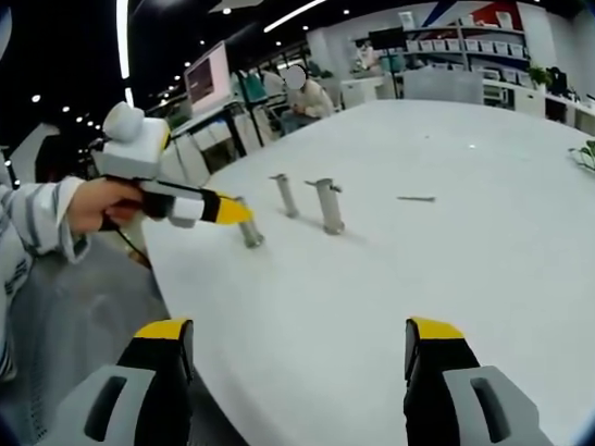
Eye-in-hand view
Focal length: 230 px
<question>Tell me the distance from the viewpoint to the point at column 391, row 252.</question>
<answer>222mm</answer>
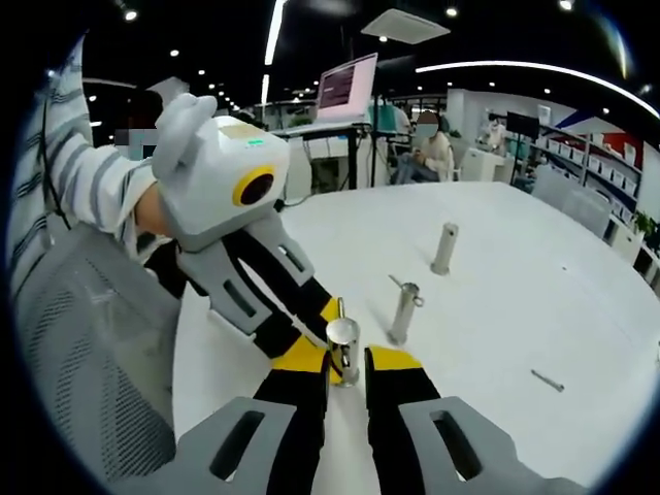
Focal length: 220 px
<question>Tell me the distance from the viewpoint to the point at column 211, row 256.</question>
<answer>114mm</answer>
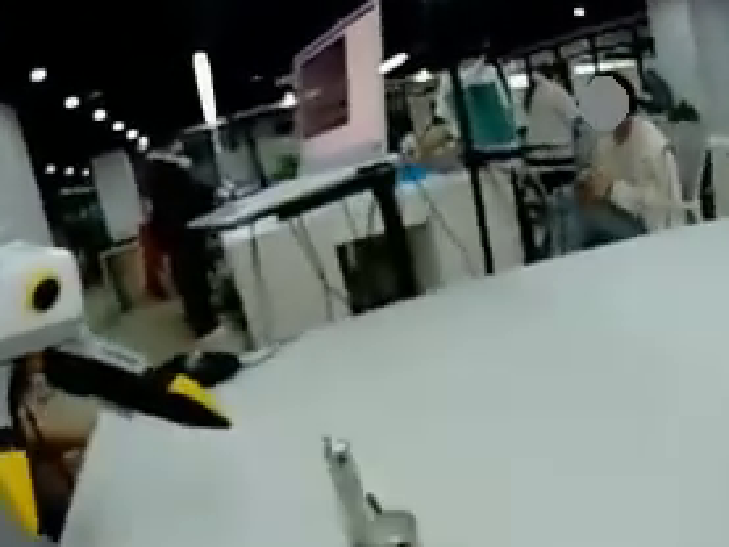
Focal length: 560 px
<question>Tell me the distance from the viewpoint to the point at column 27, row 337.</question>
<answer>302mm</answer>
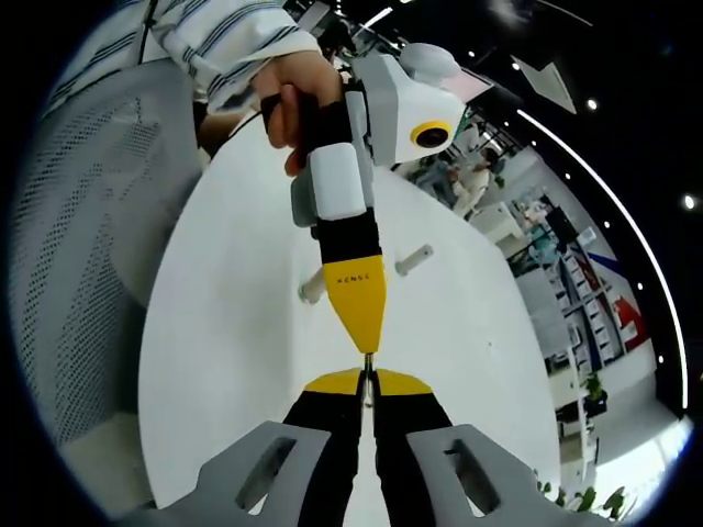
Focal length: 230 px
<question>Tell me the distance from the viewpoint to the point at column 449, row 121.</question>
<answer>116mm</answer>
